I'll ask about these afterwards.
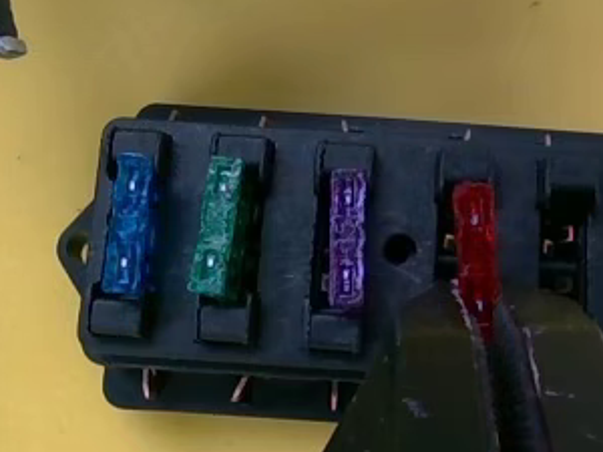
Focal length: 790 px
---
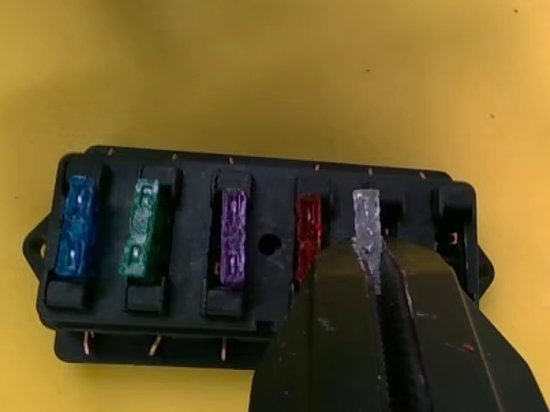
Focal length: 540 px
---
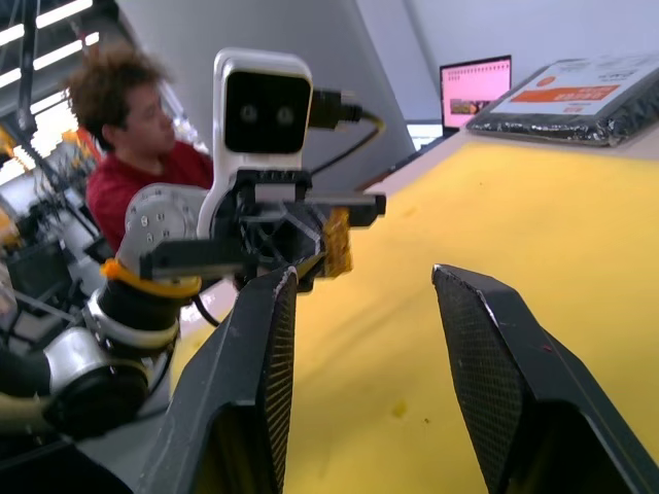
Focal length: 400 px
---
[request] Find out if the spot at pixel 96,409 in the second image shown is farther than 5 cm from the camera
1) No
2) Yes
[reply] 2
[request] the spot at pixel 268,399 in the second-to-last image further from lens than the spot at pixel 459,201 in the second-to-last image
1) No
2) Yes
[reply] 1
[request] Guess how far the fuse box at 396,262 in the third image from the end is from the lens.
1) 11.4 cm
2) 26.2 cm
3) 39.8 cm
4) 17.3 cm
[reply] 1
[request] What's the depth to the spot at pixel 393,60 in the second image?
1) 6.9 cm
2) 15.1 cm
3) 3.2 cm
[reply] 2
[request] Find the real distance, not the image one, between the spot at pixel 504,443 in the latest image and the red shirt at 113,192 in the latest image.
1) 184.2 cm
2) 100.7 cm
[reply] 2
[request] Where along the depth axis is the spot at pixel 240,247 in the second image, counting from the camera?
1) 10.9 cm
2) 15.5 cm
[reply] 1
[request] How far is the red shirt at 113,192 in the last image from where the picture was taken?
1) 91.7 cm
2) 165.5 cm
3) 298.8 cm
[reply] 1
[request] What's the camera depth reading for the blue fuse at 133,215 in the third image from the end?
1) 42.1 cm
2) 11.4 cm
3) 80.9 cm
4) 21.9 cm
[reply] 2
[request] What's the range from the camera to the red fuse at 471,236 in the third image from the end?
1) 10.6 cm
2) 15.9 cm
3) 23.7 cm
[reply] 1
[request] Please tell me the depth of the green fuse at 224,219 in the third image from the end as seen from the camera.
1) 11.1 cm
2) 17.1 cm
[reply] 1
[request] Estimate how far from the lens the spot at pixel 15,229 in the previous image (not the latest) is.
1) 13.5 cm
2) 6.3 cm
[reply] 1
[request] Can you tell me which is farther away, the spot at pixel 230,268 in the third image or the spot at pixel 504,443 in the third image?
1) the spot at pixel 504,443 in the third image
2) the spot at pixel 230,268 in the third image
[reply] 2
